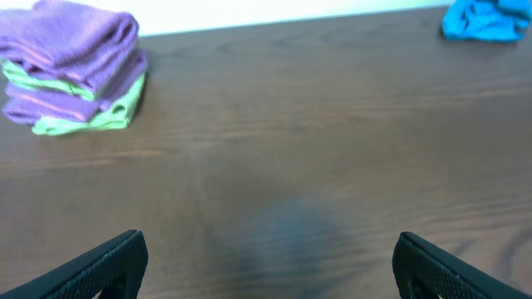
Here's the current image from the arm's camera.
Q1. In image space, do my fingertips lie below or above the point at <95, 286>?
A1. above

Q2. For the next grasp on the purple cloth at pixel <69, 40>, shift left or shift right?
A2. left

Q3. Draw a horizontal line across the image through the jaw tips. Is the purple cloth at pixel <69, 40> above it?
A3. yes

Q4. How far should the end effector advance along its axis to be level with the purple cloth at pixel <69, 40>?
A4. 26.4 centimeters

